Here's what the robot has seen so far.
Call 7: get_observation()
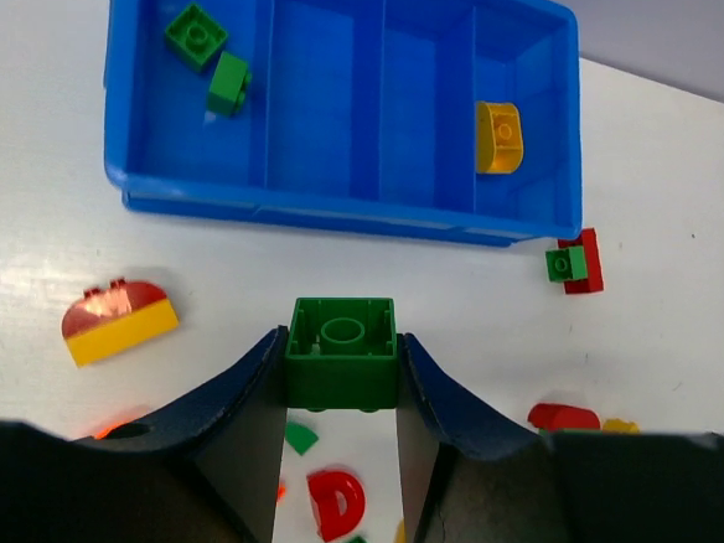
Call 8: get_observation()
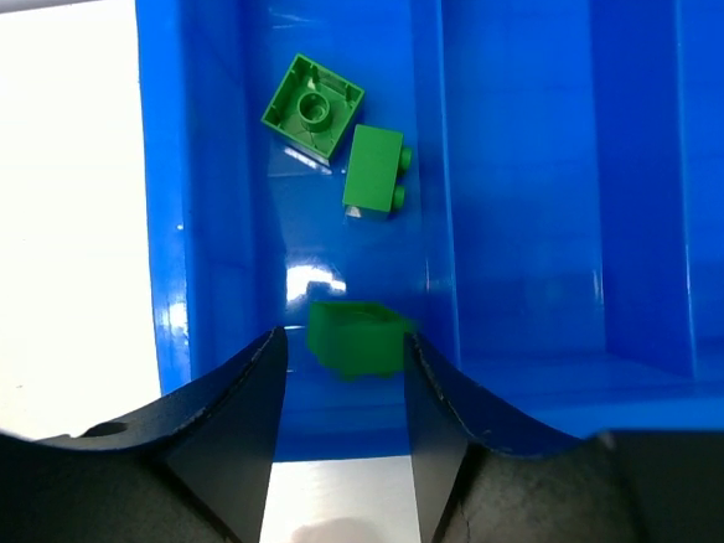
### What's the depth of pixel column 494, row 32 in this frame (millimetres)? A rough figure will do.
About 221 millimeters

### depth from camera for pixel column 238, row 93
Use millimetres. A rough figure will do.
About 204 millimeters

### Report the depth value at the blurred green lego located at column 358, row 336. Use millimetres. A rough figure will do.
About 170 millimeters

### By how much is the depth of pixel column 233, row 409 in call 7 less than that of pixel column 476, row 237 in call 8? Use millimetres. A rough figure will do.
137 millimeters

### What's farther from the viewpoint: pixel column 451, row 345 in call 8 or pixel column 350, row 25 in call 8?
Pixel column 350, row 25 in call 8

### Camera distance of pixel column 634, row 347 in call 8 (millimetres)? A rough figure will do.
About 208 millimeters

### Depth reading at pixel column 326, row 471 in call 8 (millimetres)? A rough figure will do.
About 225 millimeters

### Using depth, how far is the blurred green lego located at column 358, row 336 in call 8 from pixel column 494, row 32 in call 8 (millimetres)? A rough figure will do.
About 154 millimeters

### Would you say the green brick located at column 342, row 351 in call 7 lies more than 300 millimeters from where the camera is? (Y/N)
N

